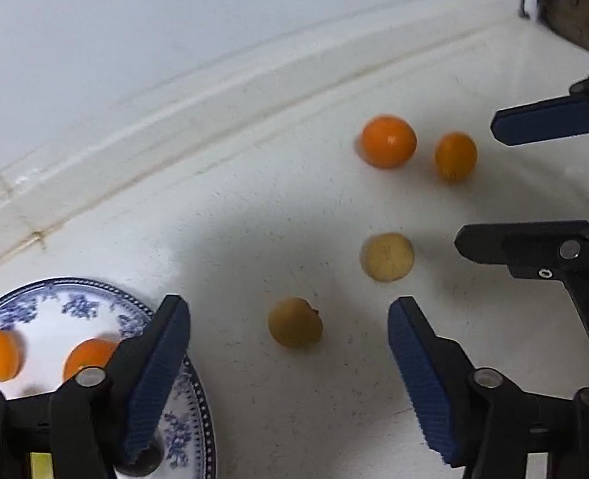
<question>Distance between the table at (x=293, y=468) and the tan fruit at (x=294, y=322) please
[A] 0.015 metres [B] 0.034 metres [C] 0.158 metres [D] 0.073 metres</question>
<answer>D</answer>
<question>the table at (x=293, y=468) or the spot at pixel (x=257, y=378) nearer to camera
[A] the spot at pixel (x=257, y=378) [B] the table at (x=293, y=468)</question>
<answer>B</answer>
<question>i need the depth for the spot at pixel (x=481, y=131)
[A] 0.296 metres [B] 0.415 metres</question>
<answer>A</answer>
<question>What's the range from the camera to the spot at pixel (x=216, y=281)?
[A] 0.143 metres [B] 0.230 metres</question>
<answer>B</answer>
<question>In this picture, how far from the camera is the tan fruit at (x=294, y=322)?
[A] 0.112 metres [B] 0.186 metres [C] 0.306 metres [D] 0.068 metres</question>
<answer>B</answer>
<question>What's the z-distance of the spot at pixel (x=76, y=271) from the camera?
[A] 0.052 metres [B] 0.243 metres [C] 0.024 metres [D] 0.113 metres</question>
<answer>B</answer>
<question>the depth at the spot at pixel (x=195, y=293)?
[A] 0.104 metres [B] 0.333 metres [C] 0.226 metres [D] 0.153 metres</question>
<answer>C</answer>
<question>What depth does the camera see the spot at pixel (x=227, y=327) at?
[A] 0.342 metres [B] 0.210 metres</question>
<answer>B</answer>
